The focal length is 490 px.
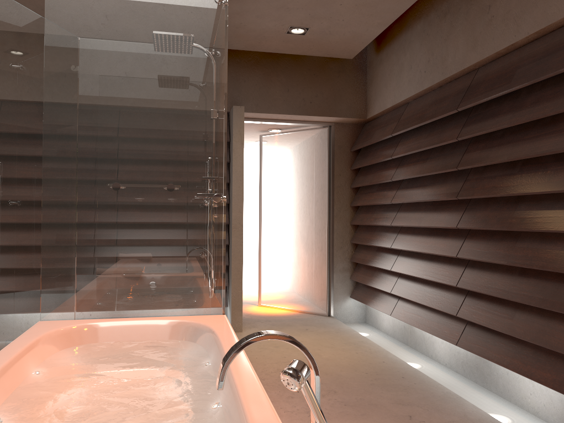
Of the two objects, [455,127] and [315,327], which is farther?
[315,327]

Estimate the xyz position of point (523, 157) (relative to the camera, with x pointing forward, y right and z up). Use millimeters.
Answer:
(2551, 1260, 283)

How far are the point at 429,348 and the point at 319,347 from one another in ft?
2.81

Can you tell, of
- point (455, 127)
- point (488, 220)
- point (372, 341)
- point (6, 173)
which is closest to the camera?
point (6, 173)

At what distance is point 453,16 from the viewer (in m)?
3.35

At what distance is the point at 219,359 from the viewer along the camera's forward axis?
1.87 metres

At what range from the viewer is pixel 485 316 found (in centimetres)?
289

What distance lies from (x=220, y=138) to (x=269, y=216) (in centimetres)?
300

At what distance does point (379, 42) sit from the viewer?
4.57m

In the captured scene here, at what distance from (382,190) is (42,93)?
2.84m

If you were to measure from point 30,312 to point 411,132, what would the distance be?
303 centimetres

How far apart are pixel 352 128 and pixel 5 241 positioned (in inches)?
136

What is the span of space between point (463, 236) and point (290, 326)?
77.8 inches

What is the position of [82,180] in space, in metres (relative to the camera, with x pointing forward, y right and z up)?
(2.43, -0.99, 0.15)

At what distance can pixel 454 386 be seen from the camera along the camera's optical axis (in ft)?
10.4

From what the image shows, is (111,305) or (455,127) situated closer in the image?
(111,305)

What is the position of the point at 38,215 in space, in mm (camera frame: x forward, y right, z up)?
(2901, -1442, -25)

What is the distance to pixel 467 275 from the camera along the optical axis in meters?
3.10

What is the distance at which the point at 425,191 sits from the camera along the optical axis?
3.62 metres

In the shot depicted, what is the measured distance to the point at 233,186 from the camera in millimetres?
4321

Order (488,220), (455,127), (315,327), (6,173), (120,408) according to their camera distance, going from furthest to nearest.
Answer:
1. (315,327)
2. (455,127)
3. (488,220)
4. (6,173)
5. (120,408)

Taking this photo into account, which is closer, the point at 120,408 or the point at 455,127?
the point at 120,408

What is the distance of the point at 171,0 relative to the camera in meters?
2.54
